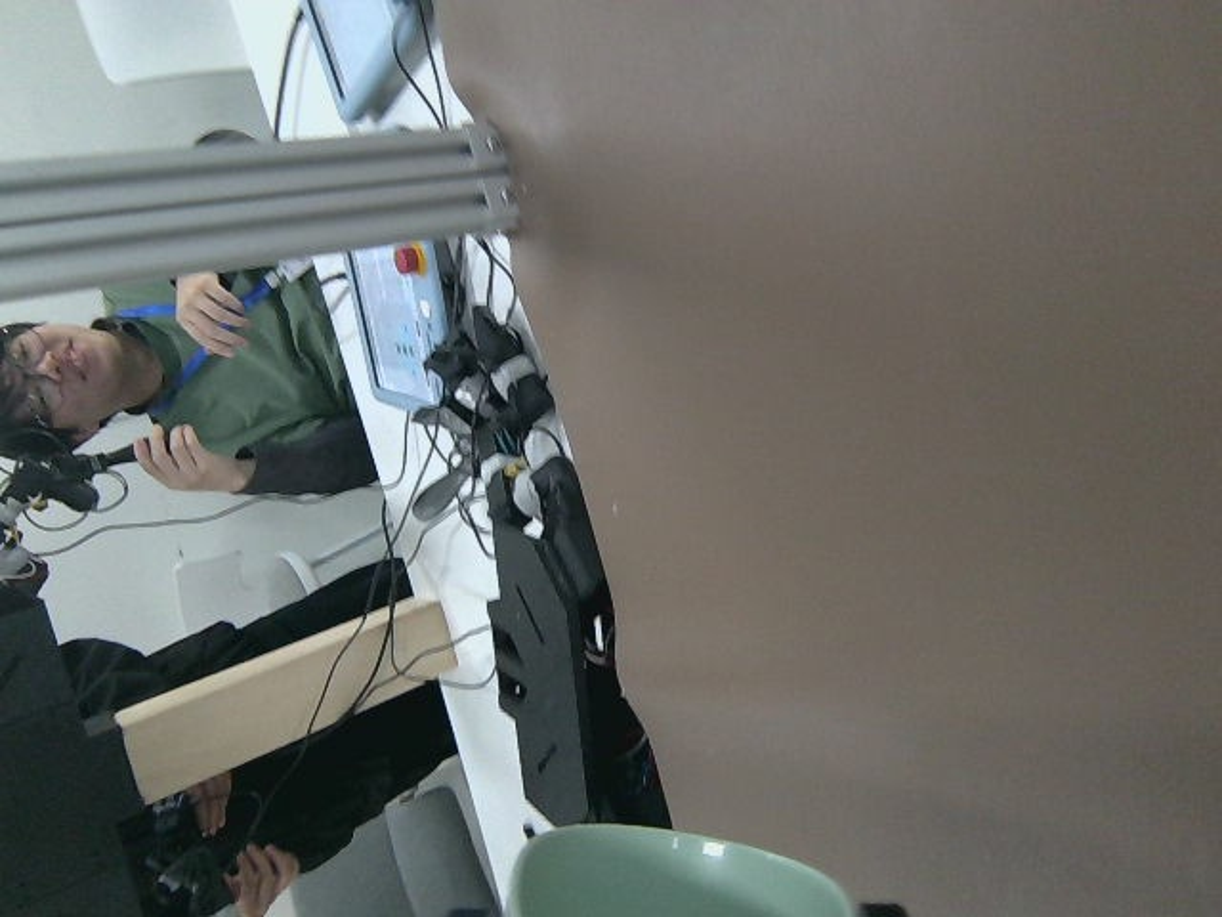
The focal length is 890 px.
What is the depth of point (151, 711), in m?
1.005
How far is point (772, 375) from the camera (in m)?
0.456
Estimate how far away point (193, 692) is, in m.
1.036
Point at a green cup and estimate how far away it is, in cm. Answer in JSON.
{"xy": [579, 870], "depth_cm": 19.4}
